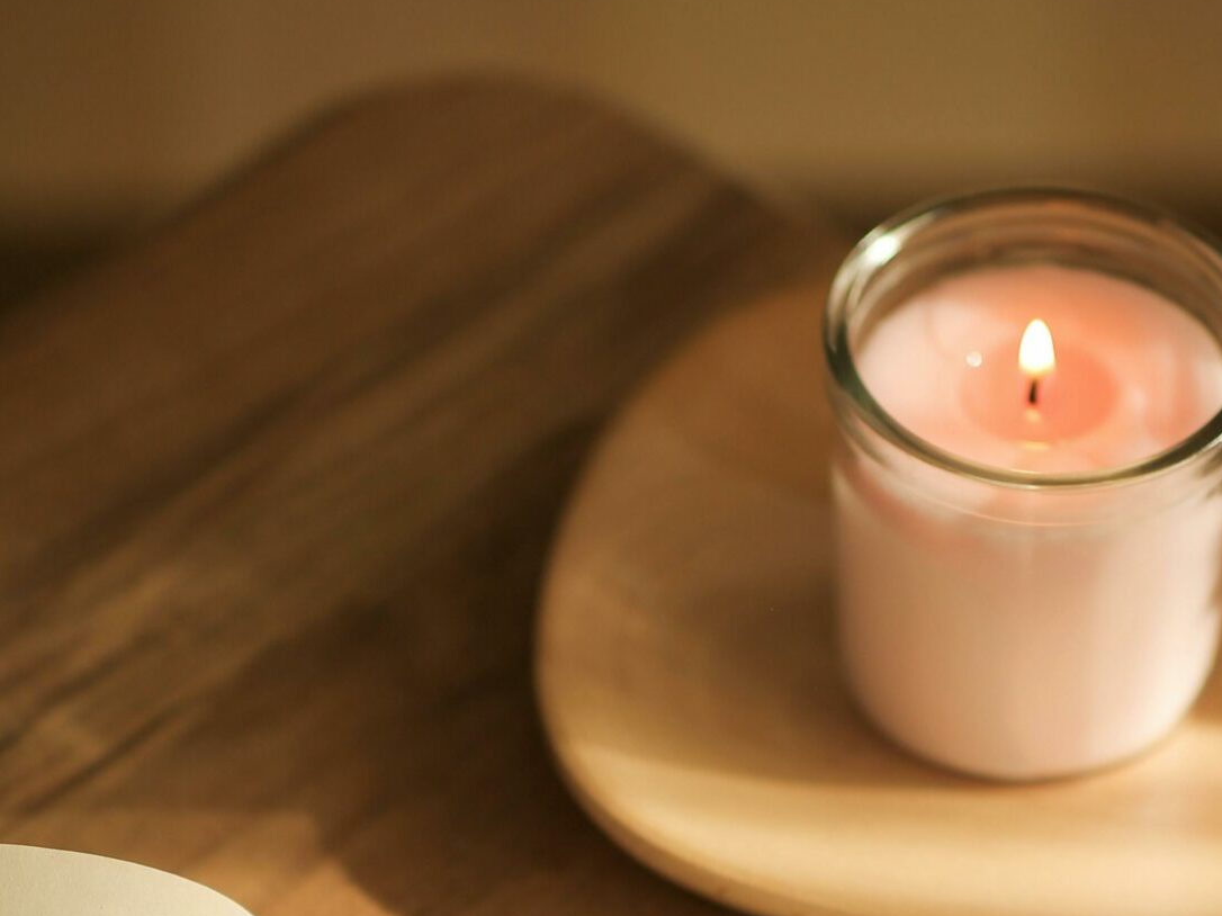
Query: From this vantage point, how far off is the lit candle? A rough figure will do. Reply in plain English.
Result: I'd say 20 inches.
